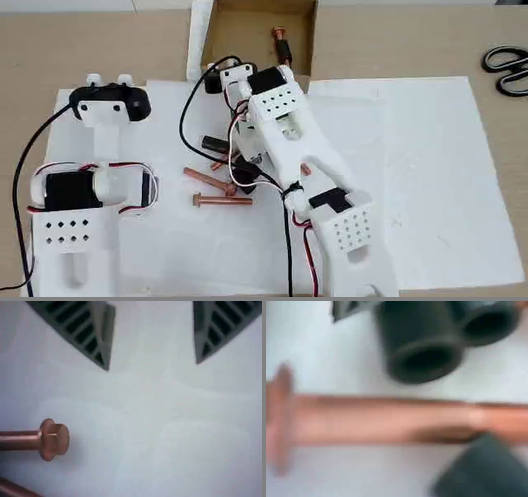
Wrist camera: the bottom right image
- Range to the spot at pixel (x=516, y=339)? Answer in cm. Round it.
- roughly 12cm
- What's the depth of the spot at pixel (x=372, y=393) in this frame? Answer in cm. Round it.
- roughly 14cm
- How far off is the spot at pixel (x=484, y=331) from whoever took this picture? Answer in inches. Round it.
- roughly 5in
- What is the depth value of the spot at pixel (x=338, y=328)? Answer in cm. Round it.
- roughly 12cm
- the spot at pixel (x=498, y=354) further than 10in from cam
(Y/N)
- N
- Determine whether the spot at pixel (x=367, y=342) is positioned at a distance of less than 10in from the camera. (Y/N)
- Y
